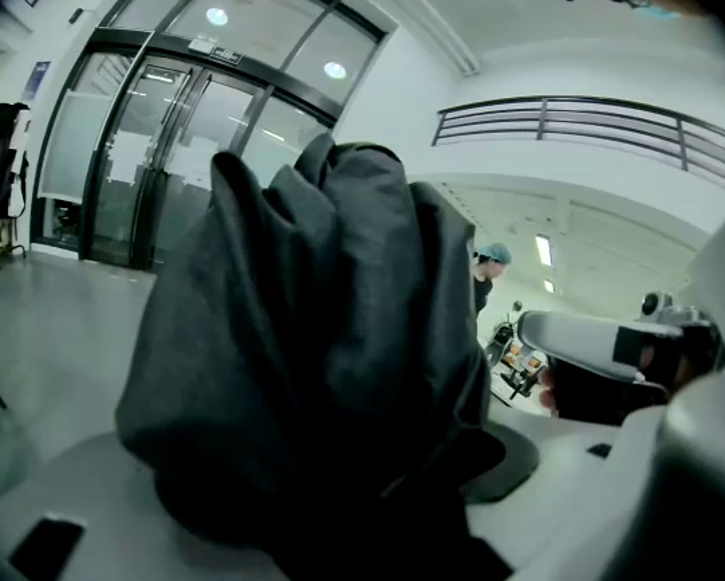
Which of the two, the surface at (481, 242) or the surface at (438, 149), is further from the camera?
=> surface at (481, 242)
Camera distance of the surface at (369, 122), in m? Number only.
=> 2.2
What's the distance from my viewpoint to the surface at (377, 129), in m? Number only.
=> 2.3
